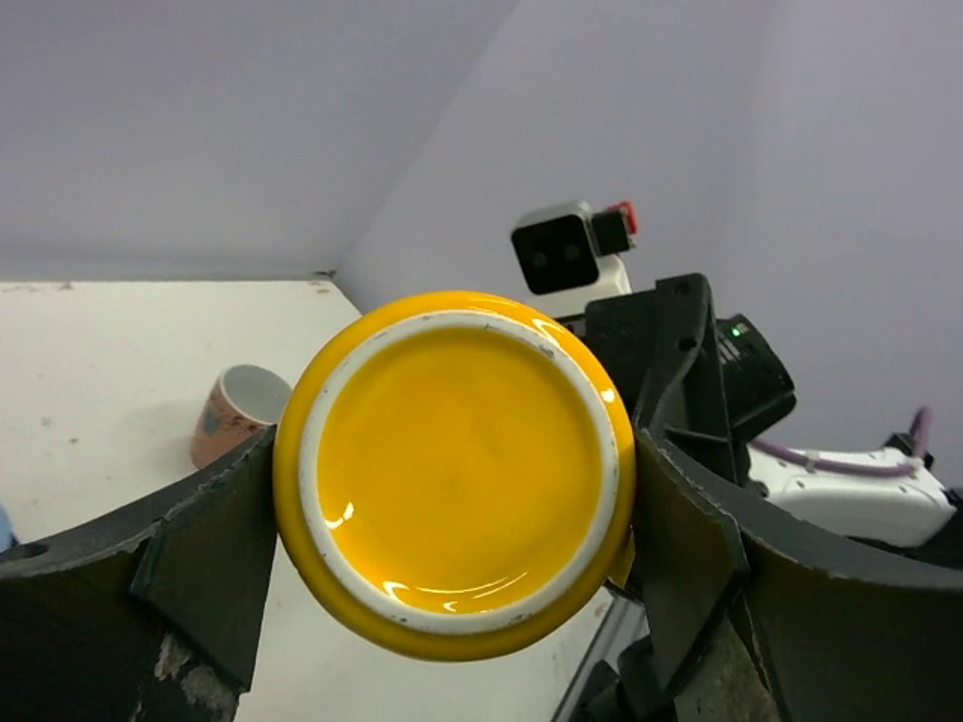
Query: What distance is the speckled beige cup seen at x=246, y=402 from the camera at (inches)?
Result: 22.2 in.
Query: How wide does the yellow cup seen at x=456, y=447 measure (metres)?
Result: 0.076 m.
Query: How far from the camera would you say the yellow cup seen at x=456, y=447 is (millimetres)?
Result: 127 mm.
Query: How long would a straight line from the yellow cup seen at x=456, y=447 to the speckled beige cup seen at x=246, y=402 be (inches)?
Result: 19.4 in.
